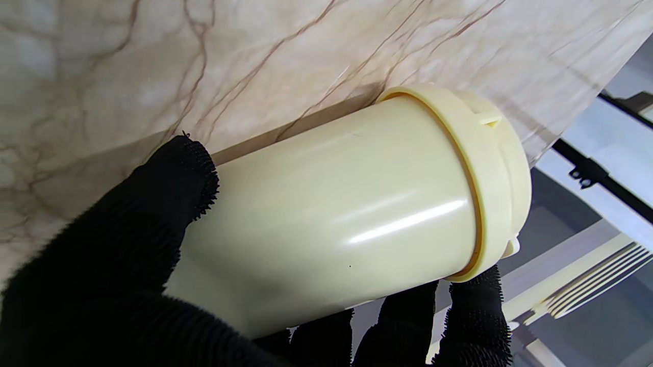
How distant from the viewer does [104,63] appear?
8.0 centimetres

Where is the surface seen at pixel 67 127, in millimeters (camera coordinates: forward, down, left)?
(88, -21, 80)

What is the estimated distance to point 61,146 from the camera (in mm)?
91

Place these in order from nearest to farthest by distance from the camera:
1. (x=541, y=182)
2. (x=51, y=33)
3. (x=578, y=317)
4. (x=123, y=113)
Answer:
1. (x=51, y=33)
2. (x=123, y=113)
3. (x=578, y=317)
4. (x=541, y=182)

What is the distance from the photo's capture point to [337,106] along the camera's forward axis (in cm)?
13.3

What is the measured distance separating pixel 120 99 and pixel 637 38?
1.206ft

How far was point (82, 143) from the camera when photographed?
9.4 centimetres

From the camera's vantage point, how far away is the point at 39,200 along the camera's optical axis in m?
0.10

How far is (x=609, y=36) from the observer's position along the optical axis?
20.2 centimetres

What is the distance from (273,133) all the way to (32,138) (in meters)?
0.08

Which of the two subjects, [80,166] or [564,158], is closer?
[80,166]

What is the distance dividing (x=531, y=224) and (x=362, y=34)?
521 millimetres

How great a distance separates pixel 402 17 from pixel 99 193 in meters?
0.14

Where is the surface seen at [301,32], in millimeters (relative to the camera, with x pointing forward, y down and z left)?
(98, -57, 6)

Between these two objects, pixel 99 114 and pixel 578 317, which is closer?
pixel 99 114

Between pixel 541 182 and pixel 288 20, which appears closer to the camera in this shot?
pixel 288 20

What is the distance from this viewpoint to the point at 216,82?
0.323ft

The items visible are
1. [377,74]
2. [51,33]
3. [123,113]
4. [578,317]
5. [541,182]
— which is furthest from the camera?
[541,182]

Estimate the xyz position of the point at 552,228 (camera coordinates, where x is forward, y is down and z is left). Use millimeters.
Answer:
(471, 60, -398)

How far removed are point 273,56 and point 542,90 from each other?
226 millimetres

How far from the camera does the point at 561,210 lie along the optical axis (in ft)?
1.60

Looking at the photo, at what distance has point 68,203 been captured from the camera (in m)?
0.11
